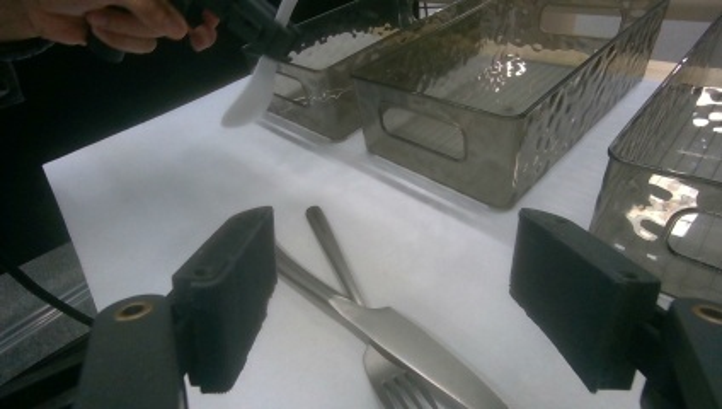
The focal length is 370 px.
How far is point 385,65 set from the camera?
33.3 cm

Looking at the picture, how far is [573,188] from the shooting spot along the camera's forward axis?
27.3 centimetres

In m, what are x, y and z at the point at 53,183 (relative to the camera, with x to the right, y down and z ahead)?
(-0.351, -0.024, 0.420)

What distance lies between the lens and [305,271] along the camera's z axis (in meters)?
0.255

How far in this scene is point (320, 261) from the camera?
0.262 metres

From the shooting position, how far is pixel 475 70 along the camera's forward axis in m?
0.434

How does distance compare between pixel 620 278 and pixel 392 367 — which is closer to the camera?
pixel 620 278

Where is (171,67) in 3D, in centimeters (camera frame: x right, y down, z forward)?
(-57.6, -41.8, 112.0)

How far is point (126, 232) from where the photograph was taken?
32.7cm

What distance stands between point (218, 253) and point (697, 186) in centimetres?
19.2

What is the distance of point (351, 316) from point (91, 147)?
44.6 cm

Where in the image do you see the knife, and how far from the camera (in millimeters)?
(409, 339), 206 millimeters

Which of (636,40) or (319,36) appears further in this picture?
(319,36)

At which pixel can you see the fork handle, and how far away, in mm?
(329, 244), 271 mm

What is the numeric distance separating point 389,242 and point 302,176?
4.79 inches

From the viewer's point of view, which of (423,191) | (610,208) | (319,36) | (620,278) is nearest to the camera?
(620,278)

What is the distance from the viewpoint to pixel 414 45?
350 millimetres

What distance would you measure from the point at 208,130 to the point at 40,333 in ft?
4.211

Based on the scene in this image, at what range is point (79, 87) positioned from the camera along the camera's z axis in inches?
41.02
